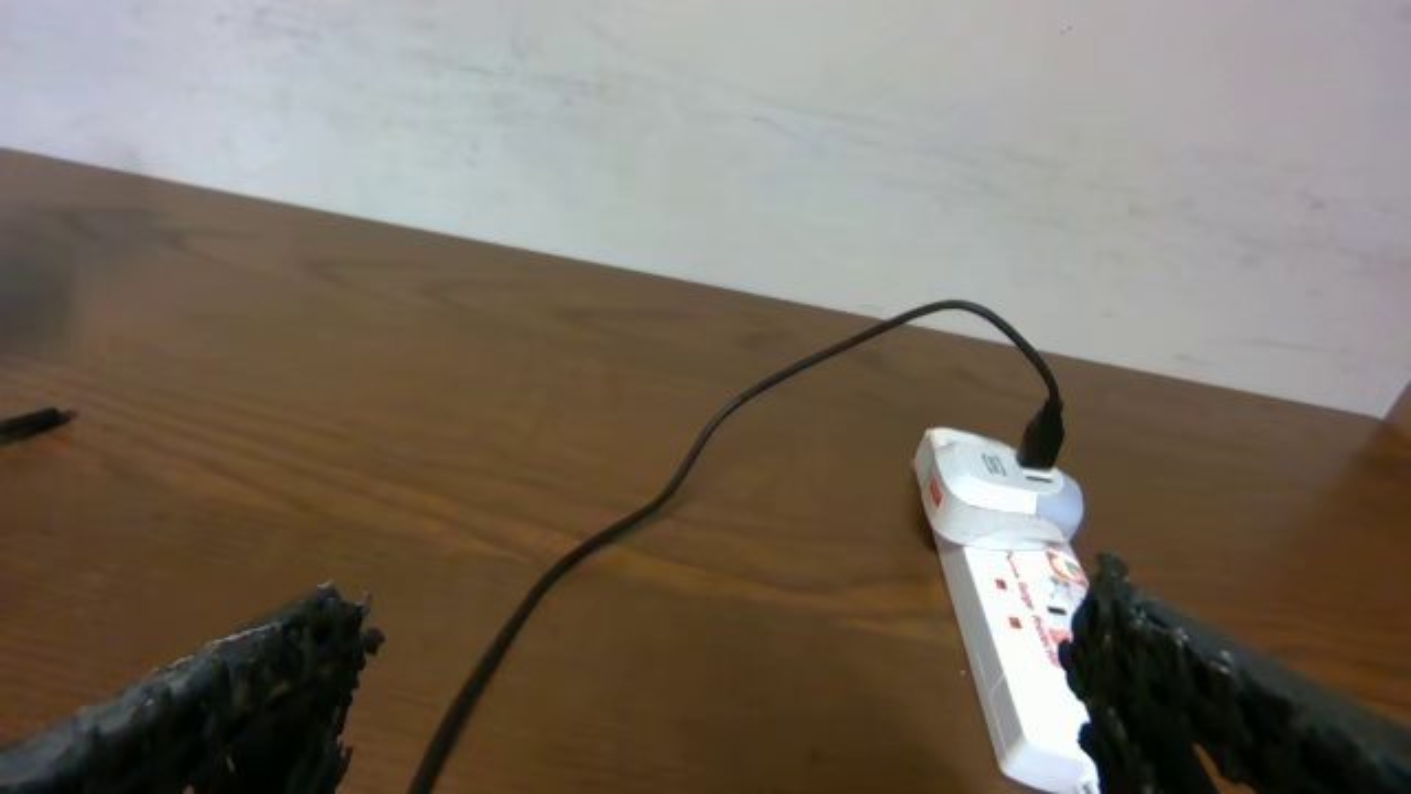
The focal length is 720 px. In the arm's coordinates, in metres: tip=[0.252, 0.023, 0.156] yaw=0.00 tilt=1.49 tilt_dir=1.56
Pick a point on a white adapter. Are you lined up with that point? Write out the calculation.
White adapter: at (1002, 508)
Going straight down, the gripper lands: below the picture
Gap right in the picture ≈ 0.154 m
Gap up in the picture ≈ 0.197 m
Picture right, in the arm's axes = (cos(yaw), sin(yaw)) = (cos(0.00), sin(0.00)) = (1.000, 0.000)
Picture up, in the arm's axes = (-sin(yaw), cos(yaw)) = (0.000, 1.000)
Move = gap right * picture right + gap up * picture up = 0.154 * (1.000, 0.000) + 0.197 * (0.000, 1.000) = (0.154, 0.197) m
Goal = tip + move = (0.252, 0.023) + (0.154, 0.197) = (0.406, 0.220) m
Length of the move = sqrt(0.154^2 + 0.197^2) = 0.250 m
Lined up (within 0.02 m)? 0.250 >= 0.02, so no
